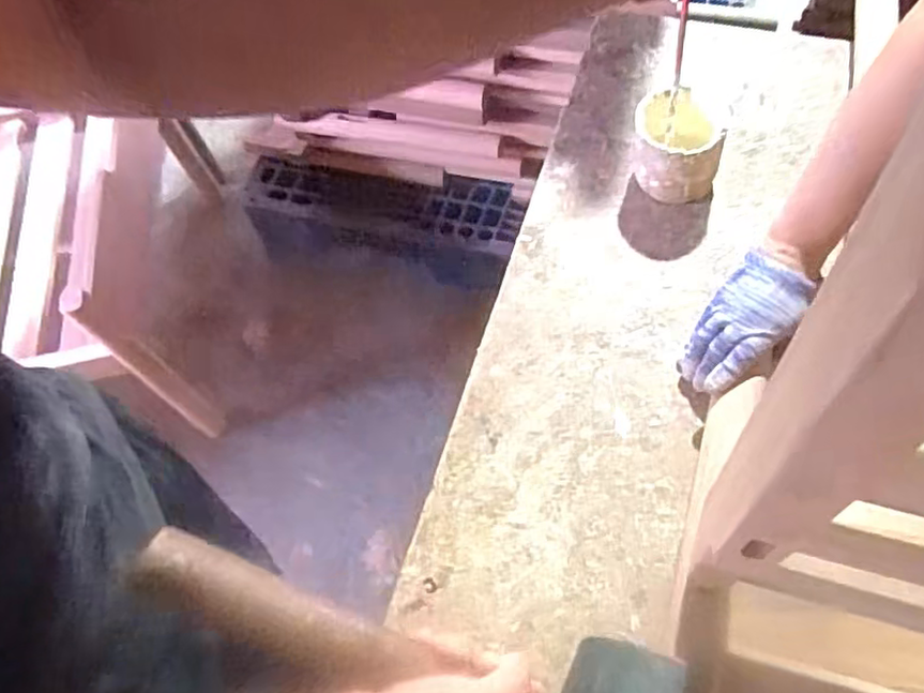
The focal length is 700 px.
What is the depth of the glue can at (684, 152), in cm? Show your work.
Opposite edges: (681, 86), (681, 205)
Real size ≈ 12.1 cm
Size in the image = 205 - 86 = 119 px
Distance = focal length * real size / size in the image = 700 * 12.1 / 119 = 71.2 cm
